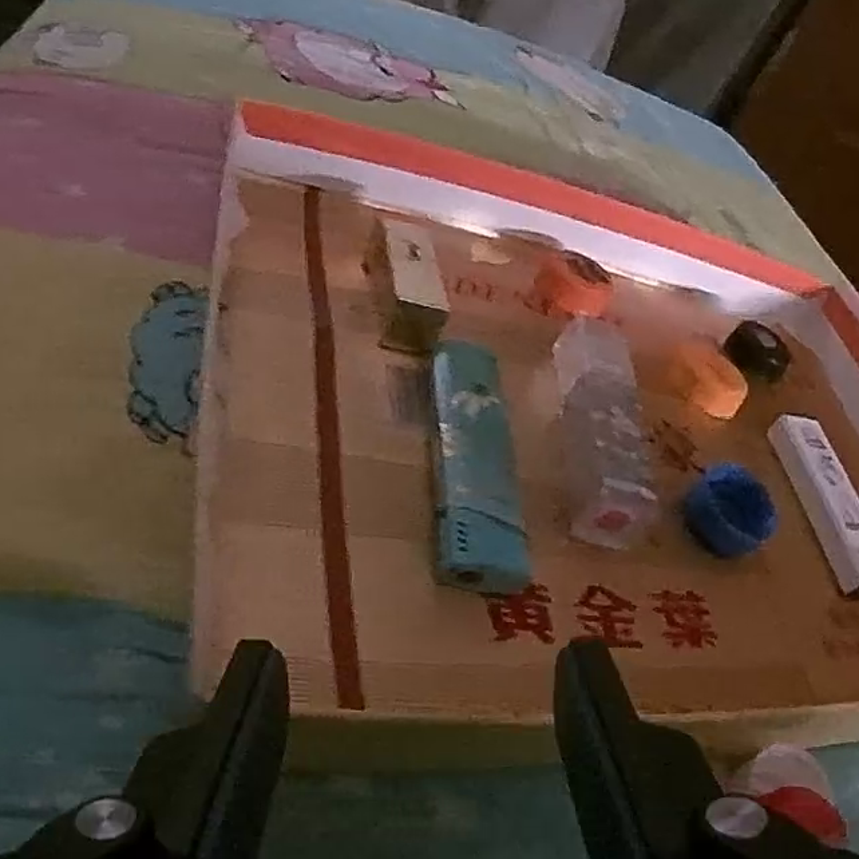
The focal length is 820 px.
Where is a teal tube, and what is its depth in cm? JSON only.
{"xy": [474, 471], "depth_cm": 21.8}
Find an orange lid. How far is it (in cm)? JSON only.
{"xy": [567, 287], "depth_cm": 31.3}
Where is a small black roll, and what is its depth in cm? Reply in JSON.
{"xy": [759, 353], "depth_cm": 33.9}
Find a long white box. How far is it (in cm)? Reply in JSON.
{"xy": [832, 505], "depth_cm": 27.7}
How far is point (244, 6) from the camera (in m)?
0.450
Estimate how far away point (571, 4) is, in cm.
130.6
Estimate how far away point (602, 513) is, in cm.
22.6
